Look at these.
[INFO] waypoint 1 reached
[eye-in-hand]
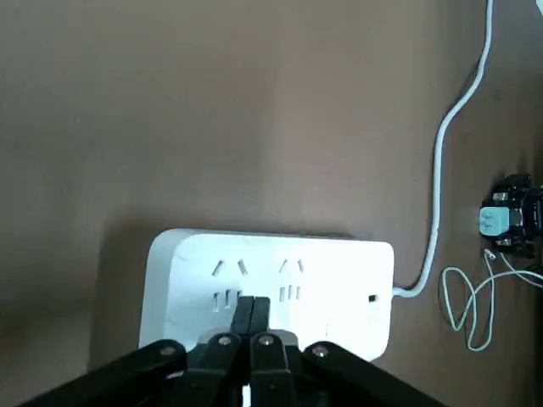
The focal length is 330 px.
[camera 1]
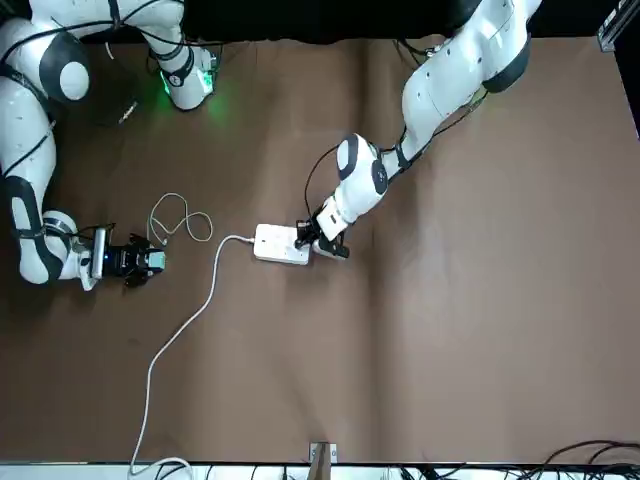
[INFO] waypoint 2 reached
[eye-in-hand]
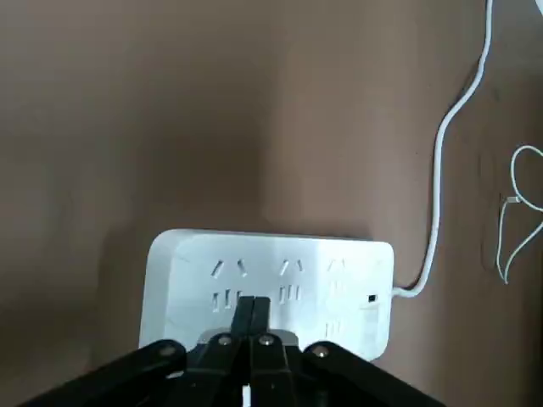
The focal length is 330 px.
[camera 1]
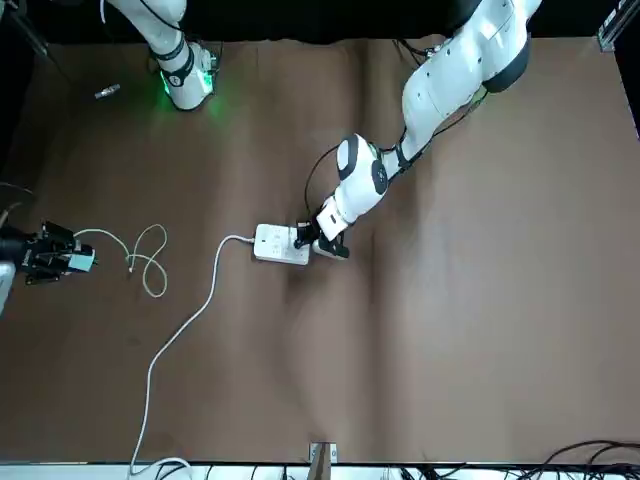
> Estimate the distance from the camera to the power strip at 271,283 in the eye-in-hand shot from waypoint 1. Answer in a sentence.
The camera is 17.1 cm from the power strip at 271,283 in the eye-in-hand shot from waypoint 1.
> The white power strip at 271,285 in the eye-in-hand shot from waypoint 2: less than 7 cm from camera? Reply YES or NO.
NO.
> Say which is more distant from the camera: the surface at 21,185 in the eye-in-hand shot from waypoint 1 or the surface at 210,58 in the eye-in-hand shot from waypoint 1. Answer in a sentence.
The surface at 210,58 in the eye-in-hand shot from waypoint 1 is the farther one.
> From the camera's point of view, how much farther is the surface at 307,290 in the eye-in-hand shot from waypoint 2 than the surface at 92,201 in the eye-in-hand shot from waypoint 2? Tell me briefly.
Around 4.7 cm deeper.
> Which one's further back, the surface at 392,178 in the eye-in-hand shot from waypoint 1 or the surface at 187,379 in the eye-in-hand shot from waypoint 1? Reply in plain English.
Looks like the surface at 392,178 in the eye-in-hand shot from waypoint 1.
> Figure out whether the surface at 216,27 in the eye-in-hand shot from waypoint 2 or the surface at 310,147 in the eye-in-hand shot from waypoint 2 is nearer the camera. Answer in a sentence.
That's the surface at 216,27 in the eye-in-hand shot from waypoint 2.
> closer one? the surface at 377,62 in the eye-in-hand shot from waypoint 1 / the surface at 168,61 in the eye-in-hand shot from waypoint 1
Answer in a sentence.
The closer one is the surface at 168,61 in the eye-in-hand shot from waypoint 1.
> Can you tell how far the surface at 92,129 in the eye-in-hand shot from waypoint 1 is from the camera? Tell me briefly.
Looks like 14.1 cm.
